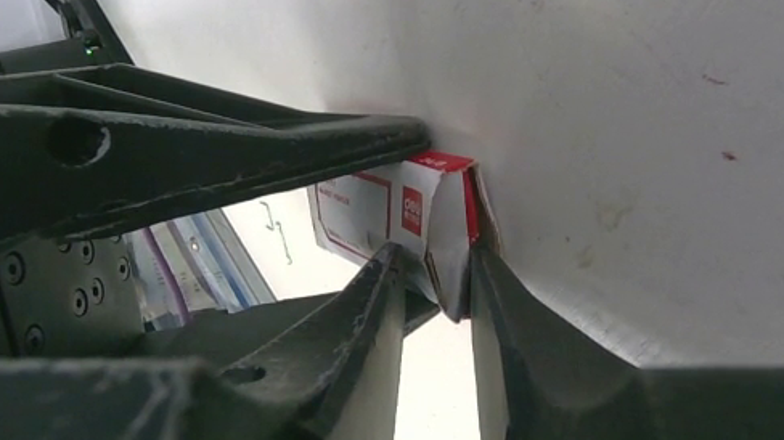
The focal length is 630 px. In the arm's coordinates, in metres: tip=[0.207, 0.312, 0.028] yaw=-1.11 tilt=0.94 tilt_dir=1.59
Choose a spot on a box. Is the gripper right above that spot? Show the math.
Box: at (424, 203)
Going straight down, the gripper lands at: (436, 253)
Offset right in the image ~ -0.002 m
Offset up in the image ~ 0.014 m
Image right, in the arm's axes = (cos(yaw), sin(yaw)) = (cos(-1.11), sin(-1.11)) = (0.445, -0.896)
Image up, in the arm's axes = (-sin(yaw), cos(yaw)) = (0.896, 0.445)
Move = offset right * image right + offset up * image up = -0.002 * (0.445, -0.896) + 0.014 * (0.896, 0.445) = (0.012, 0.008) m
Target = tip + move = (0.207, 0.312) + (0.012, 0.008) = (0.219, 0.320) m
Length of the move = sqrt(0.012**2 + 0.008**2) = 0.014 m
Lined up (within 0.02 m)? 0.014 < 0.02, so yes
